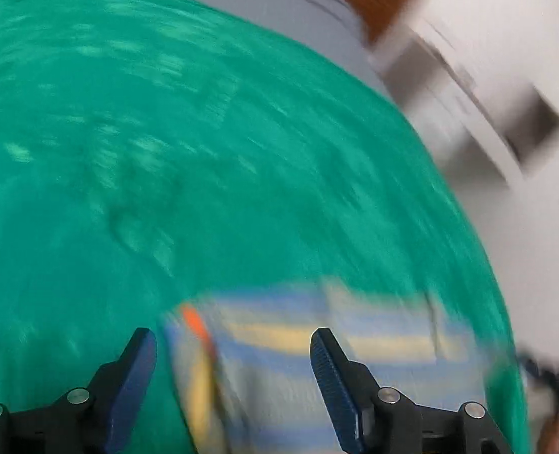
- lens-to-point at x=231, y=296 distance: 19.2 cm.
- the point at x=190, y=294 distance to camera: 17.7 cm.
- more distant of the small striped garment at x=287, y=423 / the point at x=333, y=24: The point at x=333, y=24.
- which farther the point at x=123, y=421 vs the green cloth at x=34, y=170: The green cloth at x=34, y=170.
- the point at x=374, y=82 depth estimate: 93.1 cm.
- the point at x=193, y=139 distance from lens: 26.0 cm.
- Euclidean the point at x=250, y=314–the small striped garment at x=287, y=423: 7.3 cm.
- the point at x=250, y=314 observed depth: 19.1 cm.
